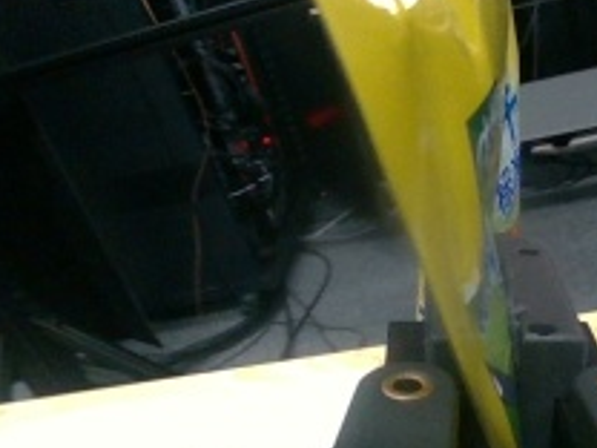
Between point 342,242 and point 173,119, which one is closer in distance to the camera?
point 173,119

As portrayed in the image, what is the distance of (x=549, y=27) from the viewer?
1.645m

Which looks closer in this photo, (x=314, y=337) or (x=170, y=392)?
(x=170, y=392)

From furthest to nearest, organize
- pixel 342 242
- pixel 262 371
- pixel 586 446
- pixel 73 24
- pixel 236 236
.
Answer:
pixel 342 242
pixel 236 236
pixel 73 24
pixel 262 371
pixel 586 446

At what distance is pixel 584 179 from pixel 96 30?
1349 millimetres

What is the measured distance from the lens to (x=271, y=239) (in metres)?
1.874

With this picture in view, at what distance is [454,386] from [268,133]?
194.1cm

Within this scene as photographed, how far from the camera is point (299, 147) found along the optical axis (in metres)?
2.149

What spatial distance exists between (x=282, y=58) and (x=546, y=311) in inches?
80.40

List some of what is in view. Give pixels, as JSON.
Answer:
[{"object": "yellow pouch", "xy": [443, 159]}]

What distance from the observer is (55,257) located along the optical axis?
5.485 feet

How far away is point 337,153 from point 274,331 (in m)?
0.732

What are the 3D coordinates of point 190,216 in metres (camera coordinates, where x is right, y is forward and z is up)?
(-0.267, 1.702, 0.016)

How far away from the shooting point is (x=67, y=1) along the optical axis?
1404 millimetres

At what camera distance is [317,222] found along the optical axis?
214.0 centimetres

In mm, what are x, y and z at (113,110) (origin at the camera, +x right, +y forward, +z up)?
(-423, 1599, 265)

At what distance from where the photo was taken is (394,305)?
158.7cm

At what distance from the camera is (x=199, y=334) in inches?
70.53
